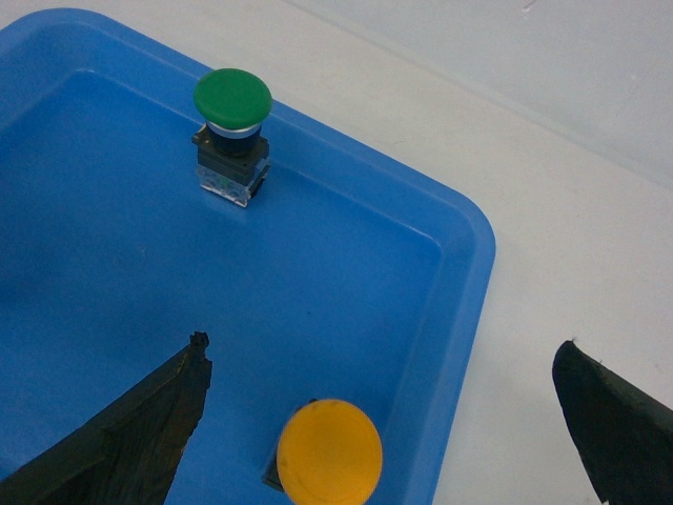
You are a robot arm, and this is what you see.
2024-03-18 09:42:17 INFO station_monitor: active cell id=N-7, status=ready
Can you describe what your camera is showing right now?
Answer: Two push buttons, one with a green cap and one with a yellow-orange cap, sit in a blue tray on a pale surface, with two dark gripper fingers in the foreground.
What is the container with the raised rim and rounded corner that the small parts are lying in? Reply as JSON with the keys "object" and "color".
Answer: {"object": "tray", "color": "blue"}
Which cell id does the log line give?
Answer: The log line gives the cell id N-7.
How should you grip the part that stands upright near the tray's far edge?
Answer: Gently, by the sides of its body.
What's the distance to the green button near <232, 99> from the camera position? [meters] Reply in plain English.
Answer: The depth at the green button near <232, 99> is 0.206 m.
